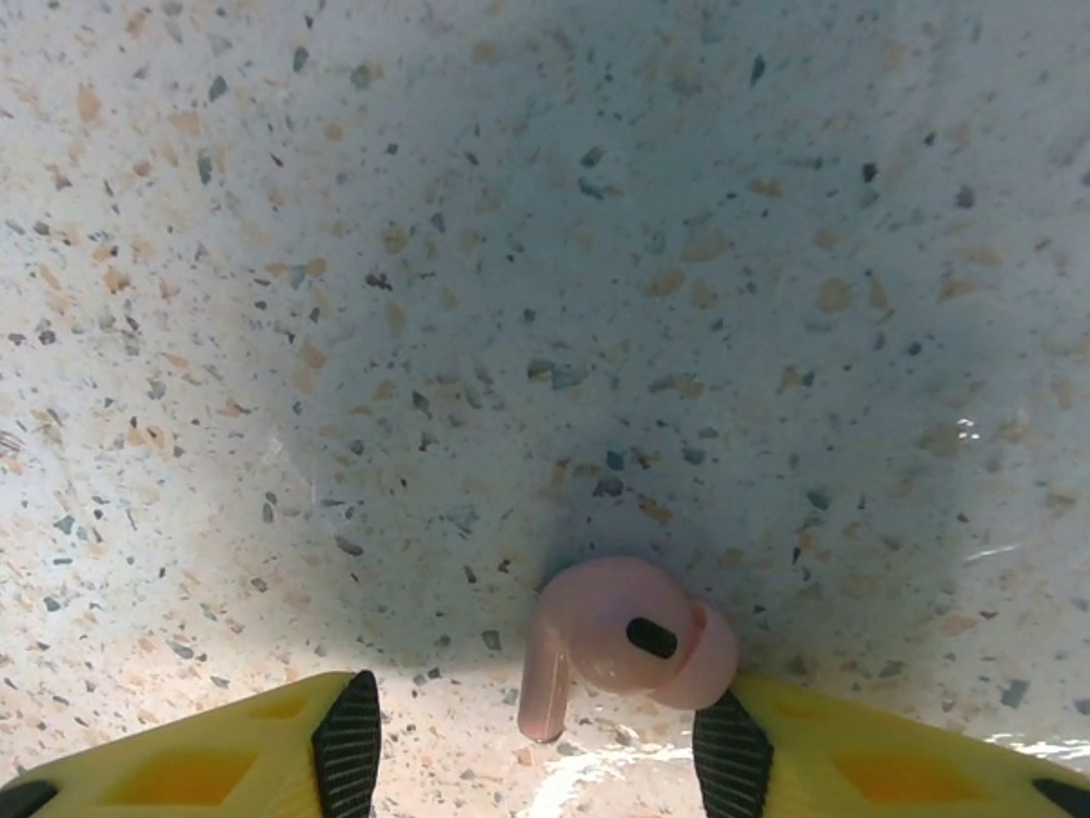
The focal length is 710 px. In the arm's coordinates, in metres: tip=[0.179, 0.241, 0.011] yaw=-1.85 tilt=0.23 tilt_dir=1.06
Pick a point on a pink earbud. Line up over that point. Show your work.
Pink earbud: at (625, 635)
Spot straight below the gripper: (536, 707)
Offset right in the image ≈ 0.011 m
Offset up in the image ≈ 0.019 m
Image right, in the arm's axes = (cos(yaw), sin(yaw)) = (cos(-1.85), sin(-1.85)) = (-0.276, -0.961)
Image up, in the arm's axes = (-sin(yaw), cos(yaw)) = (0.961, -0.276)
Move = offset right × image right + offset up × image up = 0.011 × (-0.276, -0.961) + 0.019 × (0.961, -0.276) = (0.015, -0.016) m
Goal = tip + move = (0.179, 0.241) + (0.015, -0.016) = (0.194, 0.225) m
Distance to move = √(0.015² + (-0.016)²) = 0.022 m
Lined up before moving (within 0.02 m)? 0.022 ≥ 0.02, so no
